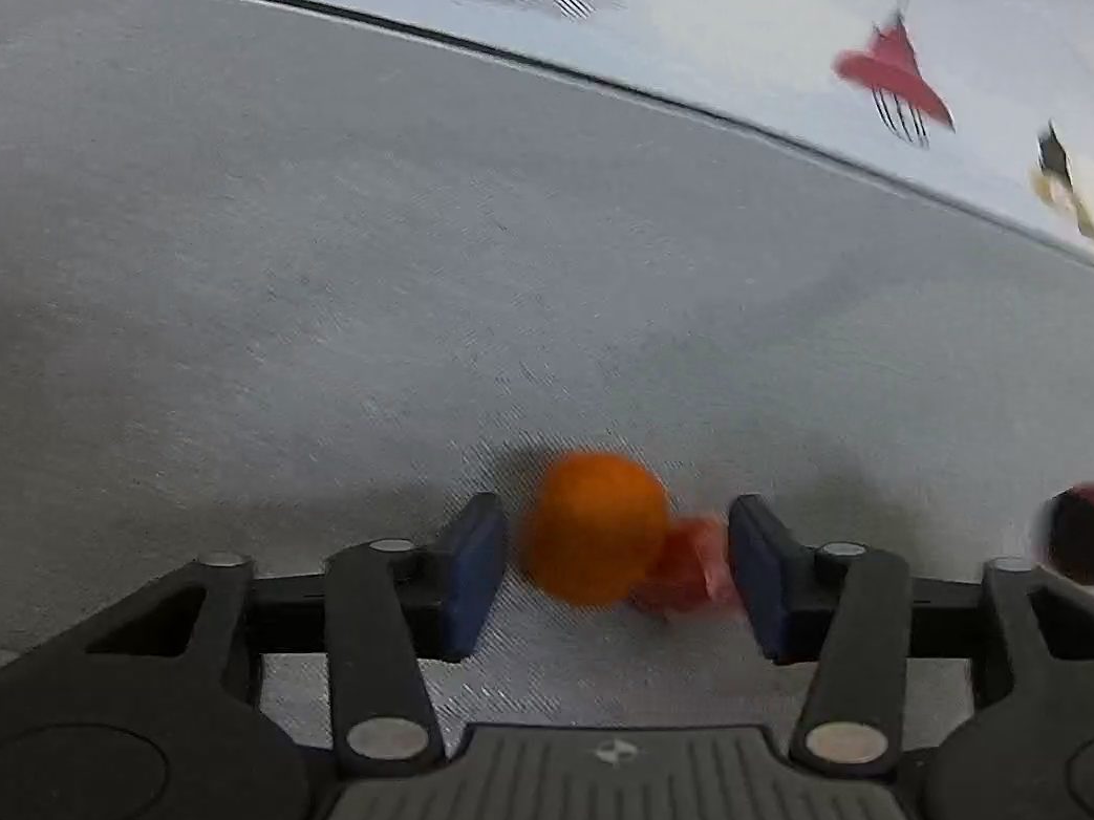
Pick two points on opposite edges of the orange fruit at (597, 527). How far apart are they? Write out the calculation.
True size ≈ 3.3 cm
Edges: (570, 602), (623, 456)
Size in pixels = √((623 − 570)² + (602 − 456)²) = 155 px
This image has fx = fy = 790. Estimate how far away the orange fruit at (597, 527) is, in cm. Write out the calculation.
Distance = focal length × true size ÷ size in pixels = 790 × 3.3 ÷ 155 = 16.8 cm
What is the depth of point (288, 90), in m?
0.212
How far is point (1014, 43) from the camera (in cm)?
39.4
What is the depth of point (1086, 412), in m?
0.328
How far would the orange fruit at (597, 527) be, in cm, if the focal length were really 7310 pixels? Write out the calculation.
Distance = focal length × true size ÷ size in pixels = 7310 × 3.3 ÷ 155 = 155.6 cm
